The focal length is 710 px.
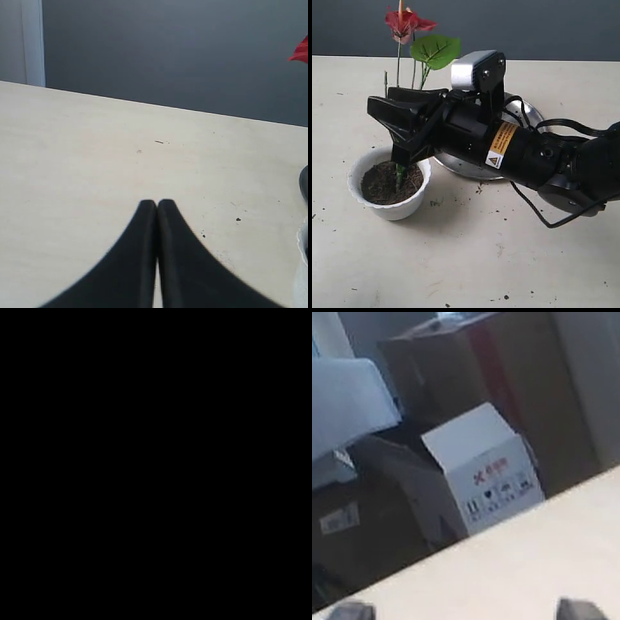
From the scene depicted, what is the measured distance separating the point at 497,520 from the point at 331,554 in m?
0.86

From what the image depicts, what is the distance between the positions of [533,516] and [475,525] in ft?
2.32

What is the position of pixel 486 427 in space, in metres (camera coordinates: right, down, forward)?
(0.046, -0.089, 1.620)

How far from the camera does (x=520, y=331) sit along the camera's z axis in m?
1.90

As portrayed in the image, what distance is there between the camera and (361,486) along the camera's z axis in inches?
93.39

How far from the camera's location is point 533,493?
1.59m

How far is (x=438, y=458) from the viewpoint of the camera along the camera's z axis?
5.093 ft

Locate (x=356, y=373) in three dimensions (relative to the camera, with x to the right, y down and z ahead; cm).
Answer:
(-38.5, -32.5, 249.7)

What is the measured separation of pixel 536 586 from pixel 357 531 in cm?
167.0

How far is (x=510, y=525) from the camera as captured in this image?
83.7cm

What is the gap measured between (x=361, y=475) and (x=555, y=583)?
180.3 cm

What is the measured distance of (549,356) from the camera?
6.293 feet

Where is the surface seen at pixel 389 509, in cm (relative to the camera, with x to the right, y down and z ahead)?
(-24.5, 13.9, 227.8)

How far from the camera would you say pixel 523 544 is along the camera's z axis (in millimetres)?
770

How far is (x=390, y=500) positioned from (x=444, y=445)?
2.458 feet

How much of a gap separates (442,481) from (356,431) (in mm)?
892

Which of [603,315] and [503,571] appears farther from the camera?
[603,315]

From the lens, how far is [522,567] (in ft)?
2.35

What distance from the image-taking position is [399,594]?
2.482 feet
